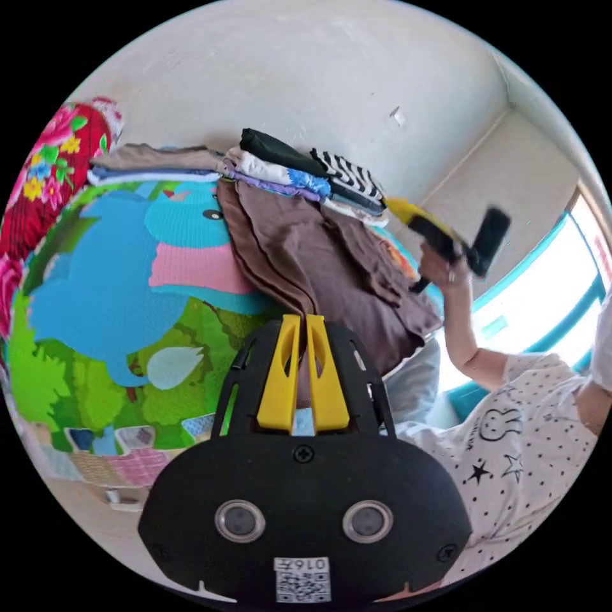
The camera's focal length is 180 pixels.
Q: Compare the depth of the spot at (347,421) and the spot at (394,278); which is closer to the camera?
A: The spot at (347,421).
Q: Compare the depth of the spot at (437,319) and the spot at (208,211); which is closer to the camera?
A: The spot at (208,211).
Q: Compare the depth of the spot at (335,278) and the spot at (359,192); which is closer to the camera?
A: The spot at (335,278).
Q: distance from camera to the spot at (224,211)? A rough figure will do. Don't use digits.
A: Thirty-five centimetres.
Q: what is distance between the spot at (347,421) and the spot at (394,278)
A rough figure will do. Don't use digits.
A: Sixty-one centimetres.
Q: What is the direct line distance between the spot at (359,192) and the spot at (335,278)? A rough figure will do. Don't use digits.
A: Sixty centimetres.
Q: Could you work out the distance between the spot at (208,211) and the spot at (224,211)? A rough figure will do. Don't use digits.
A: Four centimetres.
